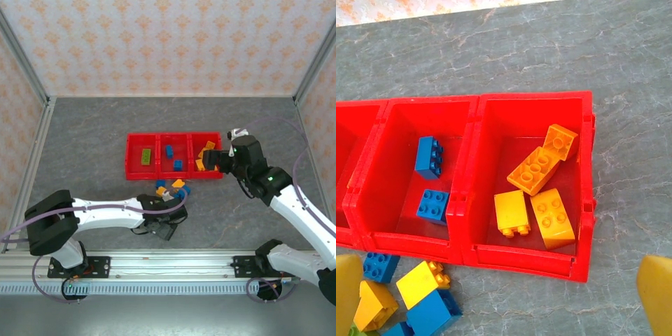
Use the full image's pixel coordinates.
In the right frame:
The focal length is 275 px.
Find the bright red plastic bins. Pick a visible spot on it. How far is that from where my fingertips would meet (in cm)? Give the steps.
Where the fingertips would meet: at (500, 268), depth ≈ 9.3 cm
Bright red plastic bins: at (525, 255), depth ≈ 25.5 cm
Forward = object depth - fingertip depth = 25.5 - 9.3 = 16.2 cm
Right of the fingertips ≈ 2.3 cm
Down from the fingertips ≈ 4.9 cm
Total distance = √(forward² + right² + down²) = √(16.2² + 2.3² + 4.9²) = 17.1 cm
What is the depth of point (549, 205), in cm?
29.4
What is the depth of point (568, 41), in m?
0.419
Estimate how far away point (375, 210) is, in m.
0.310
